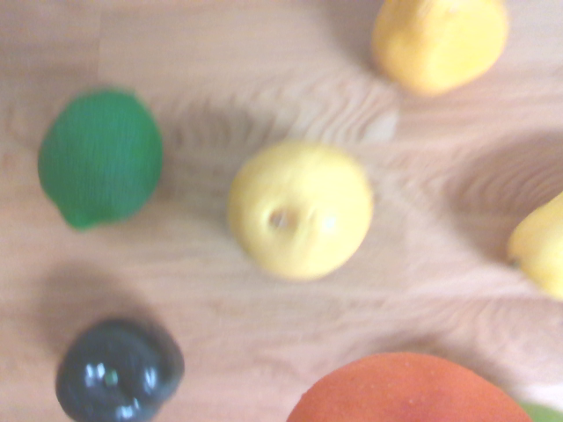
Is pixel <107, 352> less than 5 in out from the lens? Format: JSON
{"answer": false}

the depth at the dark glossy fruit near <119, 372> (inches)? A rough figure will do. Format: JSON
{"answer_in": 11}

Say the depth of pixel <534, 74>. In inches, please. A rough figure will do. Format: JSON
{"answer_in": 13}

How far is pixel <440, 185> from me, looking through this camera (inches)? A rough figure will do. Format: JSON
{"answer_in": 13}

Of pixel <64, 29> and pixel <63, 126>, which one is farther from the camera? Format: JSON
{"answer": "pixel <64, 29>"}

